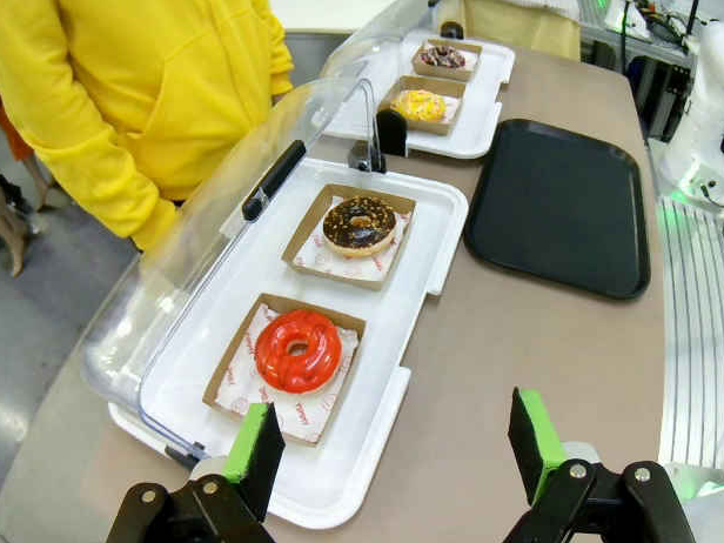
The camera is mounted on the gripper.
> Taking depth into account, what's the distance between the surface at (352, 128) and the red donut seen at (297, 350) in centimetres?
41.5
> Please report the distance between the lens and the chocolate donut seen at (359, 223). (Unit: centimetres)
53.6
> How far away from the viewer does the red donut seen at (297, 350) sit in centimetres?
44.2
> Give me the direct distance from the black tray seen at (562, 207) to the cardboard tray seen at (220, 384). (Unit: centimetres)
51.5
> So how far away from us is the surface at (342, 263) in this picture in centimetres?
52.6
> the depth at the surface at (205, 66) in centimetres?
55.1
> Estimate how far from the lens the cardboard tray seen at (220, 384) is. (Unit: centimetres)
42.7
